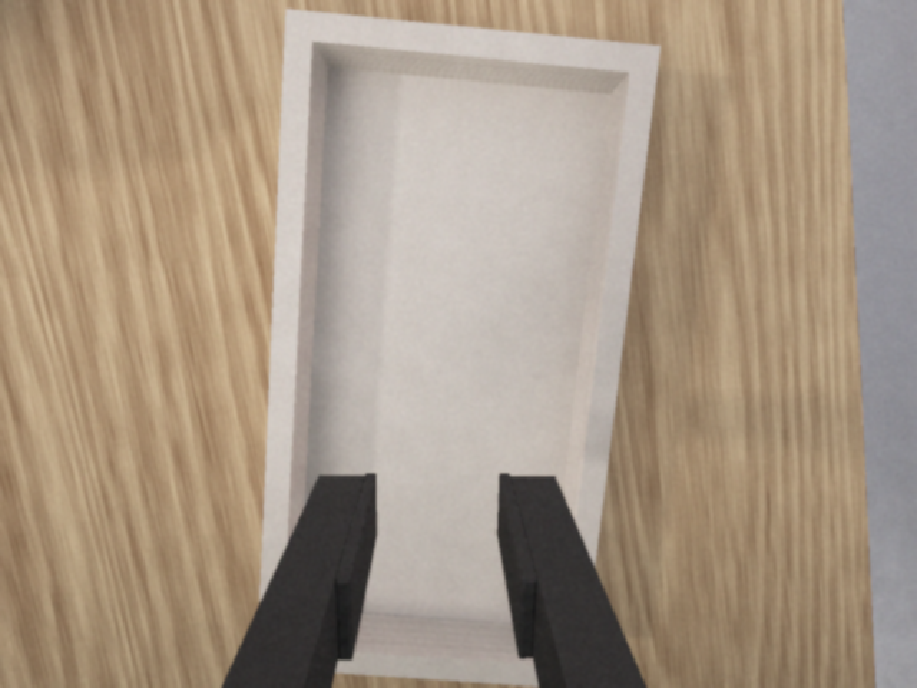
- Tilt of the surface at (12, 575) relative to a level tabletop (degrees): 0°
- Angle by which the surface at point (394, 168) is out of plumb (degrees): 90°
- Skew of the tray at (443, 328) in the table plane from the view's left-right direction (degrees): 85°
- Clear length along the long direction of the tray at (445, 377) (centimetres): 18 centimeters
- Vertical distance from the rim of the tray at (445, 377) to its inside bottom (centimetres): 2 centimeters
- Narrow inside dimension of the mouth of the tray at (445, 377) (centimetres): 9 centimeters
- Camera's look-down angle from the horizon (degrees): 83°
